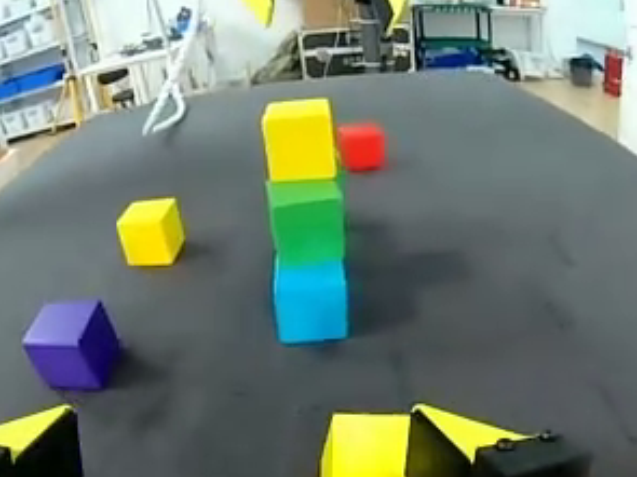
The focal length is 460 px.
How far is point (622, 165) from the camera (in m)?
0.30
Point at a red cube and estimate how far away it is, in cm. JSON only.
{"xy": [359, 139], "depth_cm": 34.2}
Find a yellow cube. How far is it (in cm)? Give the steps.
Location: (147, 227)
Opposite edges: (146, 202), (155, 264)
Span in the image = sqrt((155 - 146)**2 + (264 - 202)**2) = 63 px
Physical span ~ 3.8 cm
Depth = focal length * physical span / span in the image = 460 * 3.8 / 63 = 27.7 cm
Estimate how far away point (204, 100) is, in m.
0.65
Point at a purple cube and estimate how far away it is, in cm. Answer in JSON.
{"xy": [70, 339], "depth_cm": 17.4}
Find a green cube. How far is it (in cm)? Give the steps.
Location: (305, 206)
Opposite edges: (303, 183), (311, 262)
Span in the image = sqrt((311 - 303)**2 + (262 - 183)**2) = 79 px
Physical span ~ 3.4 cm
Depth = focal length * physical span / span in the image = 460 * 3.4 / 79 = 19.8 cm
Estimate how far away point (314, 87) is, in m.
0.63
